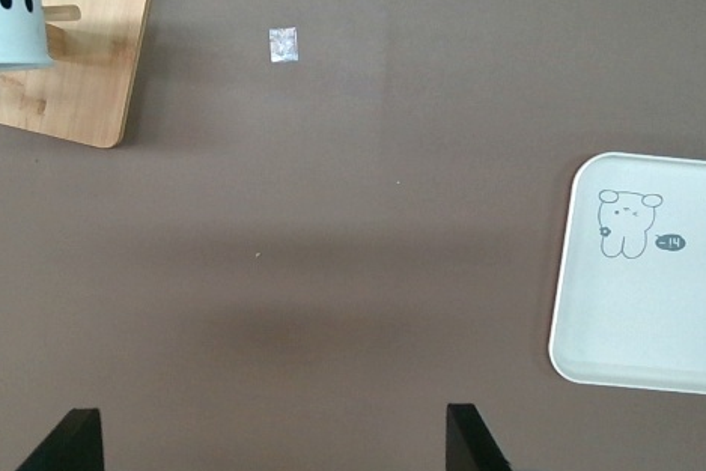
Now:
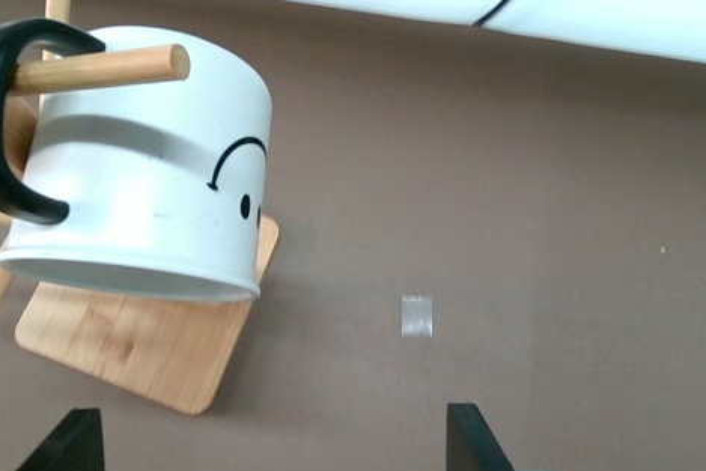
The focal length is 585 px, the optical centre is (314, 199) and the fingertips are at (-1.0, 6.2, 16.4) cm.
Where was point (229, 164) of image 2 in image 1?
out of view
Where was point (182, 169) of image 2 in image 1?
out of view
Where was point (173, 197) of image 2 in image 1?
out of view
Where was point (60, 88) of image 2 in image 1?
out of view
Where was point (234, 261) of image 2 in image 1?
[8, 44]
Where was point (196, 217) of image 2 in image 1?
out of view
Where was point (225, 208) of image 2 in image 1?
out of view
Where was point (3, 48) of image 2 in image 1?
out of view
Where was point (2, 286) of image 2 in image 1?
out of view
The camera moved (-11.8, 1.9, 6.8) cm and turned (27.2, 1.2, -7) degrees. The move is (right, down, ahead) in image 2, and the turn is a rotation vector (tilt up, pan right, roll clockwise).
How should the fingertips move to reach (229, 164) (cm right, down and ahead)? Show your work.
In image 1: out of view, so can't triangulate
Estimated depth ~ 20.6 cm
Right of the camera = (x - centre x) * depth / focal length = (229 - 314) * 20.6 / 585 = -3.0 cm
Down from the camera = (y - centre y) * depth / focal length = (164 - 199) * 20.6 / 585 = -1.2 cm
From the fingertips = (right, down, depth) - fingertips = (-3.0, -1.2, 20.6) - (-1.0, 6.2, 16.4) = (-2.0, -7.4, 4.2) cm
Between the fingers? no
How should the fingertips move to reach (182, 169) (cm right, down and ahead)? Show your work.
In image 1: out of view, so can't triangulate
Estimated depth ~ 19.4 cm
Right of the camera = (x - centre x) * depth / focal length = (182 - 314) * 19.4 / 585 = -4.4 cm
Down from the camera = (y - centre y) * depth / focal length = (169 - 199) * 19.4 / 585 = -1.0 cm
From the fingertips = (right, down, depth) - fingertips = (-4.4, -1.0, 19.4) - (-1.0, 6.2, 16.4) = (-3.4, -7.2, 3.0) cm
Between the fingers? no
